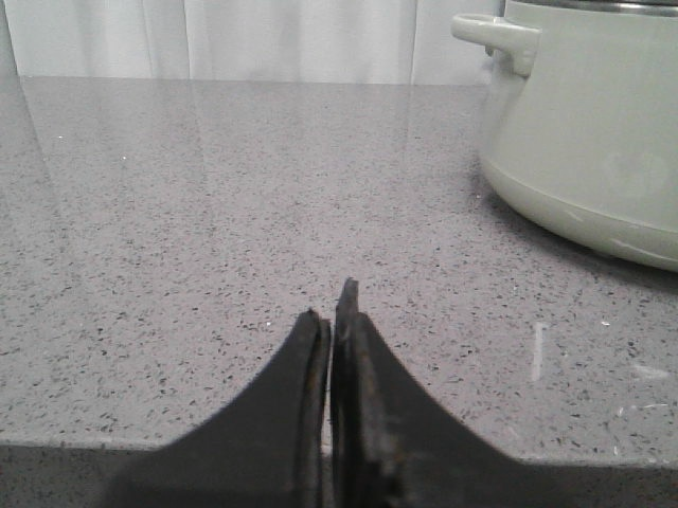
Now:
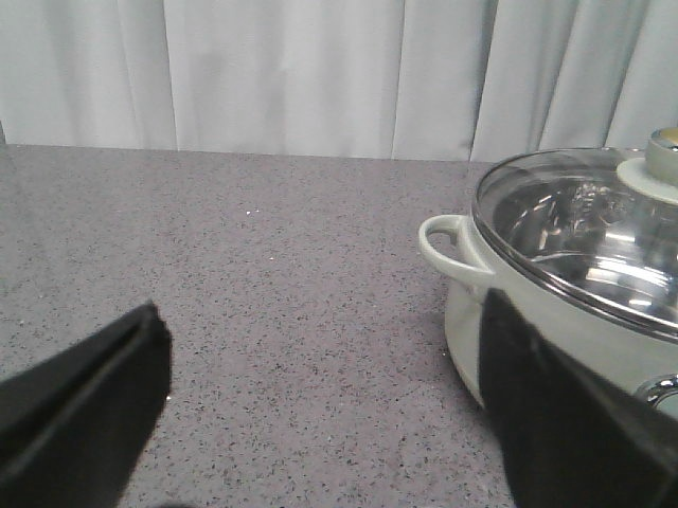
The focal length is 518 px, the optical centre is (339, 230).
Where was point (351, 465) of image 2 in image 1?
[380, 265]
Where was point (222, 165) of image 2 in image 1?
[236, 88]
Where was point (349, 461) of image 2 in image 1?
[377, 263]
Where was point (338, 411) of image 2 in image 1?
[364, 231]
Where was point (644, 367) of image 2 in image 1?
out of view
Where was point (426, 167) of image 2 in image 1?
[447, 89]
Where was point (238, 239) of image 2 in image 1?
[253, 129]
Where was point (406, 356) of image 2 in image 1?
[436, 197]
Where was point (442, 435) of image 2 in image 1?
[481, 247]
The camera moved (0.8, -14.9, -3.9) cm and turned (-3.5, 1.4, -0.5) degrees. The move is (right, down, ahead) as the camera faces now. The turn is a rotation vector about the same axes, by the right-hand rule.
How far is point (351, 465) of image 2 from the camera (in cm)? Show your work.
Match in image 1: (380, 265)
Lens distortion: small
Without the rotation = (380, 265) rotated by (3.5, -1.4, 0.5) degrees = (367, 234)
Shift in y = 234 - 465 = -231 px
Pixels from centre = 234 - 230 = 4 px
Depth = (focal length * move down - pixels from centre * move ahead) / shift = (518 * (-14.9) - 4 * (-3.9)) / (-231) = (-7718.2 - (-15.6)) / (-231) = -7702.6 / (-231) = 33.3 cm
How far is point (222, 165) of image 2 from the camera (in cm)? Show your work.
Match in image 1: (236, 88)
Lens distortion: small
Without the rotation = (236, 88) rotated by (3.5, -1.4, 0.5) degrees = (222, 52)
Shift in y = 52 - 165 = -113 px
Pixels from centre = 52 - 230 = -178 px
Depth = (focal length * move down - pixels from centre * move ahead) / shift = (518 * (-14.9) - (-178) * (-3.9)) / (-113) = (-7718.2 - 694.2) / (-113) = -8412.4 / (-113) = 74.4 cm
